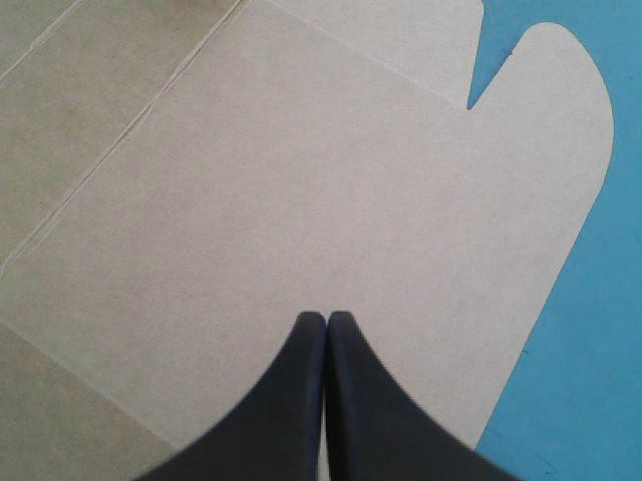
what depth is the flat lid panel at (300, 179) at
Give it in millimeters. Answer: 325 mm
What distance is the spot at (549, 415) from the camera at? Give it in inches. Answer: 11.2 in
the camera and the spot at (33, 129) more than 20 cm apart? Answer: yes
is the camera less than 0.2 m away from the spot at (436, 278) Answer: no
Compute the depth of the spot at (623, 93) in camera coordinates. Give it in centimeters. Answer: 35.6 cm
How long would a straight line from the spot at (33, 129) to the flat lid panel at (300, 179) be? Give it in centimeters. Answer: 17.8 cm
